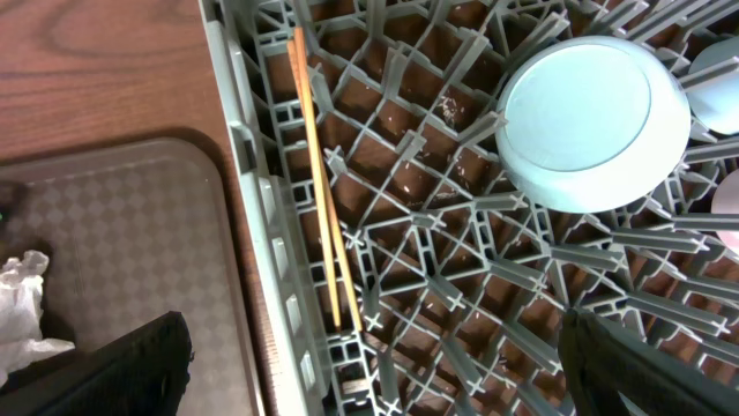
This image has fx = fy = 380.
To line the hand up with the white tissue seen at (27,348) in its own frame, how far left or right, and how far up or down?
It's 277 mm to the left and 160 mm down in the gripper's frame.
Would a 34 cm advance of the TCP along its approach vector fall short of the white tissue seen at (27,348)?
nope
